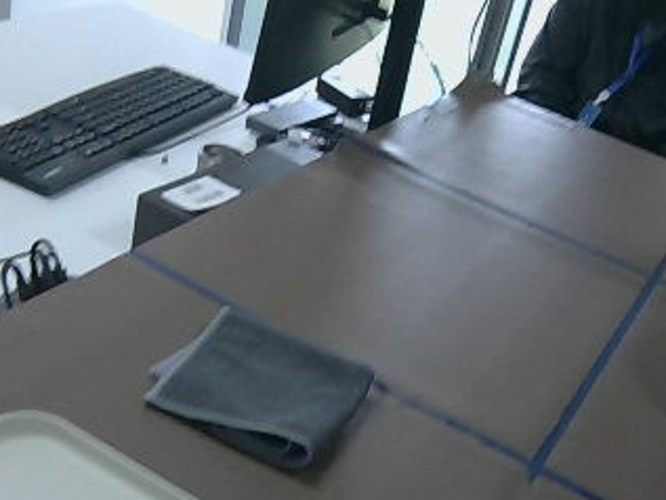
Need the farther of pixel <358, 396> and pixel <318, 215> from the camera.
Answer:
pixel <318, 215>
Need the farther of pixel <164, 26> and pixel <484, 263> from the camera.
Answer:
pixel <164, 26>
Need the farther of pixel <486, 206> and pixel <658, 51> from the camera.
Answer:
pixel <658, 51>
Need depth of pixel <316, 17> from the camera. [metres]
Answer:
1.222 metres
